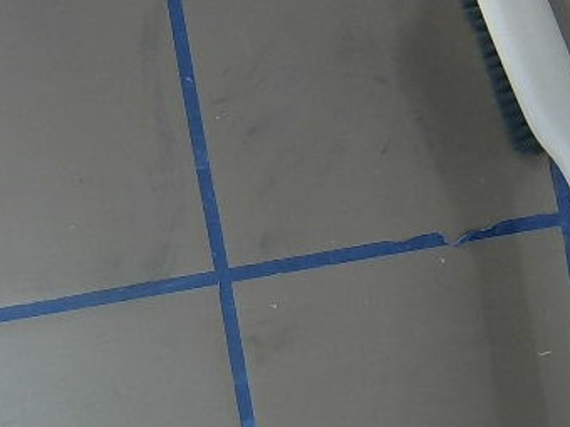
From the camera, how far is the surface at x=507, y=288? Depth: 55.3 cm.
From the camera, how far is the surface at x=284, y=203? Depth: 53.9 cm.
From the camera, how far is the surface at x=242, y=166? Depth: 53.6 cm.
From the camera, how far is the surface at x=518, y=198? Depth: 55.3 cm.
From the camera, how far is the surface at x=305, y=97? Depth: 53.9 cm.
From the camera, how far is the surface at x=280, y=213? Depth: 53.9 cm.
